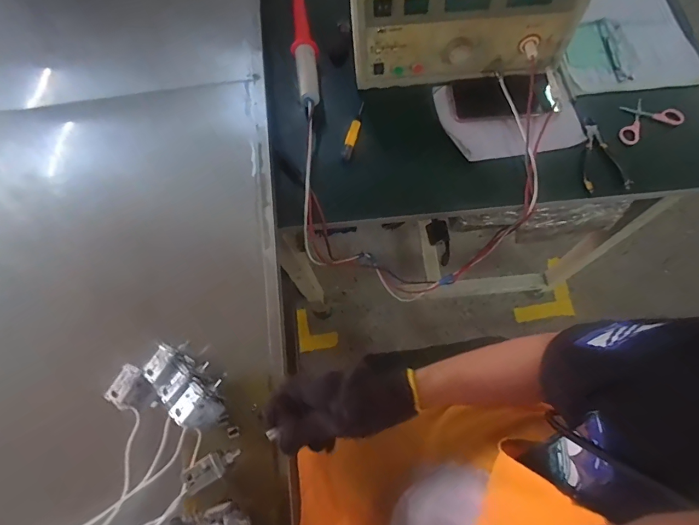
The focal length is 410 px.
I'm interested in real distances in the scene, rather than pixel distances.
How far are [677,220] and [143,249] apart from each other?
54.19 inches

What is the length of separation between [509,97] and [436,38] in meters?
0.139

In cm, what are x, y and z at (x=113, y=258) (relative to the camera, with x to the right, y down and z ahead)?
(-36.9, -0.6, 66.2)

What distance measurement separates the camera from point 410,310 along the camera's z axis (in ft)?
4.219

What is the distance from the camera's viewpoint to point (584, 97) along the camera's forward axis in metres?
0.615

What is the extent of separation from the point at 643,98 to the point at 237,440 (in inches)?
29.90

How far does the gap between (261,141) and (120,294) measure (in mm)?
334

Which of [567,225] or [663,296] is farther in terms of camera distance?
[663,296]

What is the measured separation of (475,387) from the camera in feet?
1.396

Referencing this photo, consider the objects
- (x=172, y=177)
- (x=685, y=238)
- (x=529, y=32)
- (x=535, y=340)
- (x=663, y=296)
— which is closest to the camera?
(x=535, y=340)

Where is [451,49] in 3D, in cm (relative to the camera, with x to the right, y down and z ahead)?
(15.2, -31.3, 59.2)

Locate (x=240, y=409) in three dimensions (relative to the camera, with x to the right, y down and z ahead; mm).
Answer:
(-119, 162, 456)

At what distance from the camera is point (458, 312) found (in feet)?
4.303

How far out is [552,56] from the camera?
613 millimetres

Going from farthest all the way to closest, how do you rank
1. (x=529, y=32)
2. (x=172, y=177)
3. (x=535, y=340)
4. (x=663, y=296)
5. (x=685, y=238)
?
(x=663, y=296) → (x=685, y=238) → (x=172, y=177) → (x=529, y=32) → (x=535, y=340)

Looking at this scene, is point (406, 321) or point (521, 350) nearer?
point (521, 350)

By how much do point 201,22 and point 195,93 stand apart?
0.477ft

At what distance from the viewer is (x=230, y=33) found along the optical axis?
0.679 meters

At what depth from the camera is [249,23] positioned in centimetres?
66.7

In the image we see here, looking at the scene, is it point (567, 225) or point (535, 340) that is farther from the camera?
point (567, 225)

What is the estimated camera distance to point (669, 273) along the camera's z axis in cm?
126.3

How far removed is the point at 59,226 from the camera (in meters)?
0.607

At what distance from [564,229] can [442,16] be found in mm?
411
